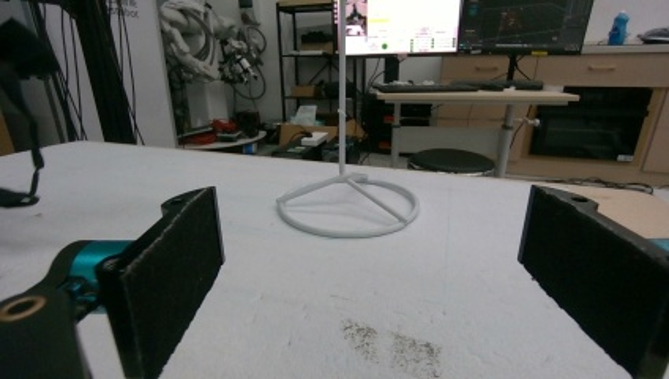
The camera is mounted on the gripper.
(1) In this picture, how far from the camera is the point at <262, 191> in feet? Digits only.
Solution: 1.2
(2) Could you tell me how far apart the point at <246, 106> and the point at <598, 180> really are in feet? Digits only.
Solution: 9.2
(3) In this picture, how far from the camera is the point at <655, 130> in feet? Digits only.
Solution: 6.7
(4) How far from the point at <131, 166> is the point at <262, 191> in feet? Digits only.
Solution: 0.7
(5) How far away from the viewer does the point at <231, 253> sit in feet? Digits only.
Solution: 0.8
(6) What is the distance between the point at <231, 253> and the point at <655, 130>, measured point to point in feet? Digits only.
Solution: 8.9
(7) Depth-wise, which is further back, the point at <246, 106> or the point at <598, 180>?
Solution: point at <246, 106>
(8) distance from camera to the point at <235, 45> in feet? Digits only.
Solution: 8.7
